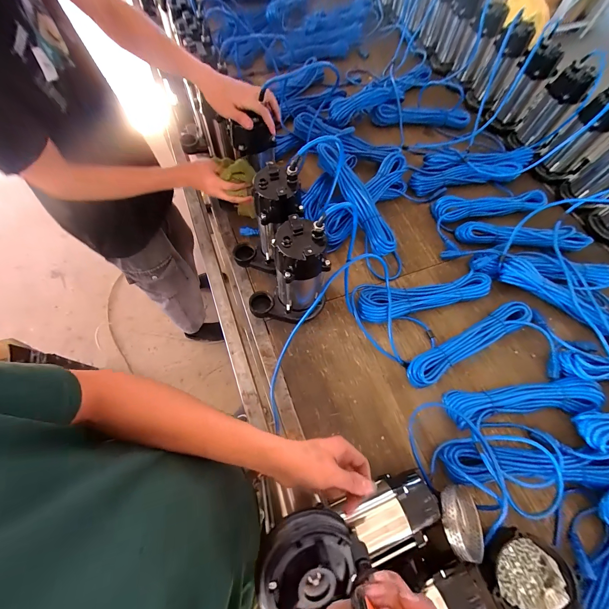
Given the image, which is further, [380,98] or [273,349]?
[380,98]

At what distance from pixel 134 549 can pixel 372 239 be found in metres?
0.716

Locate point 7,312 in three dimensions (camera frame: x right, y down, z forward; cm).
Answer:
(-172.2, 4.8, 163.0)

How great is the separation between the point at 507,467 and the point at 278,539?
0.488 m

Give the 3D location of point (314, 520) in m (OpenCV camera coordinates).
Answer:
(0.011, 0.251, 0.326)

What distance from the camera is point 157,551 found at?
10.15 inches

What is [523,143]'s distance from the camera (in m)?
0.980

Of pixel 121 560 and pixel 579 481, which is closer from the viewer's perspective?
pixel 121 560

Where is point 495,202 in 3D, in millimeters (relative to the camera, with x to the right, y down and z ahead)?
(569, -303, 835)

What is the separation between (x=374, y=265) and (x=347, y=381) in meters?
0.352

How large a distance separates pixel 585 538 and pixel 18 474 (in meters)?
0.877

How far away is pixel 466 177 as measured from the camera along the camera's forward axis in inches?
35.46

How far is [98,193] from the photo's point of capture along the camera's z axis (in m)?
0.573

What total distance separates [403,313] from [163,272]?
0.737 meters

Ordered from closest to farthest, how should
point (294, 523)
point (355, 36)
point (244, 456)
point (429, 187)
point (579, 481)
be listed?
point (294, 523)
point (244, 456)
point (579, 481)
point (429, 187)
point (355, 36)

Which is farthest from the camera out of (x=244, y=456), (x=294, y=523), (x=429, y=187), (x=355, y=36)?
(x=355, y=36)

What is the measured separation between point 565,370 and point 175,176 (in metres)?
0.997

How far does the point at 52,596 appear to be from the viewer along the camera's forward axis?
187 millimetres

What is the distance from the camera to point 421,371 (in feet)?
1.974

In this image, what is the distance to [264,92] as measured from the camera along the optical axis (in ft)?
1.851

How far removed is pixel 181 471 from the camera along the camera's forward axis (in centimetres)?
34.1

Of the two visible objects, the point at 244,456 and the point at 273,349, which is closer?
the point at 244,456

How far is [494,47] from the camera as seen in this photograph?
3.290ft
